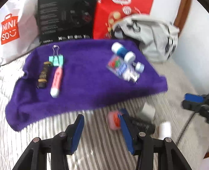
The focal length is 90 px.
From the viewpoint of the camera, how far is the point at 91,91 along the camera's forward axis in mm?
187

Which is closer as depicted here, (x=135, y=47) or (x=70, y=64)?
(x=70, y=64)

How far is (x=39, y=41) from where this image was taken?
0.271 metres

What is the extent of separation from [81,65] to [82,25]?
18.1 centimetres

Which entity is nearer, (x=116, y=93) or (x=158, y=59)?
(x=116, y=93)

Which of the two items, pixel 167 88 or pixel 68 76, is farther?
pixel 167 88

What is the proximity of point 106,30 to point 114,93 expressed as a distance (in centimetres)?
27.3

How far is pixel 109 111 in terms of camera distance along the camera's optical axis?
0.171m

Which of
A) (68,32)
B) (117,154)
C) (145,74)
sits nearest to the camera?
(117,154)

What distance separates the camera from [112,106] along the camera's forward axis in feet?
0.584

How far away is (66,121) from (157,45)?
1.138ft

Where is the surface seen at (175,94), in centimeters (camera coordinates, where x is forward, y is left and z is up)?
(23.7, -23.2, -2.6)

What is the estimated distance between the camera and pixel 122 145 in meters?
0.133

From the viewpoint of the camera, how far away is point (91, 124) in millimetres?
149

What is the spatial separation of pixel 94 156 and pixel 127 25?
36.3cm

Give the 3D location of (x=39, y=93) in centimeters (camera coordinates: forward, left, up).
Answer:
(16.1, 13.8, -1.6)

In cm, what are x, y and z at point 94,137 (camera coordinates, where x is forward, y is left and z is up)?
(13.6, 1.6, -8.7)

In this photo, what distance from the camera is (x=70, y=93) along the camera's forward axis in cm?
17.6

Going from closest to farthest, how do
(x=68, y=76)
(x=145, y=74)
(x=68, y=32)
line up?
(x=68, y=76), (x=145, y=74), (x=68, y=32)

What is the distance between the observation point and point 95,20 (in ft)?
0.916

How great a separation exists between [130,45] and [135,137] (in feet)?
0.983

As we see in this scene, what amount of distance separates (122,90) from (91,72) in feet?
0.320

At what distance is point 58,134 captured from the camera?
68 mm
